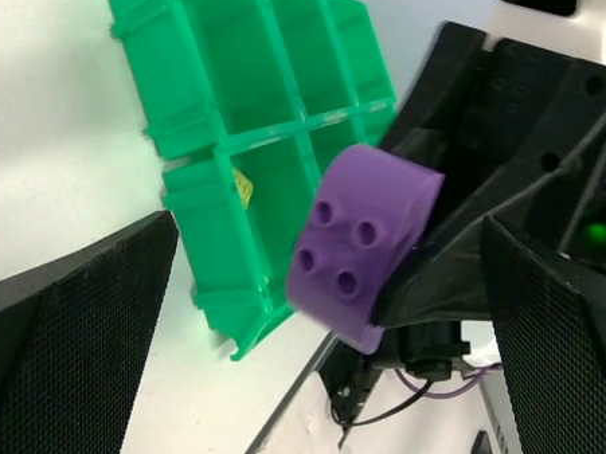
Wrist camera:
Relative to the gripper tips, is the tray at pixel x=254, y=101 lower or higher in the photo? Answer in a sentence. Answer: In the photo, the tray at pixel x=254, y=101 appears higher than the gripper tips.
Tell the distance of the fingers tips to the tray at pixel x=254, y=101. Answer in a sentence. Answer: From the fingertips, the distance to the tray at pixel x=254, y=101 comes to 37.7 centimetres.
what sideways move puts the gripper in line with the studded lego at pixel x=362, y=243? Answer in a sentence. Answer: The side offset from the fingertips to the studded lego at pixel x=362, y=243 works out to 1.1 centimetres to the right.
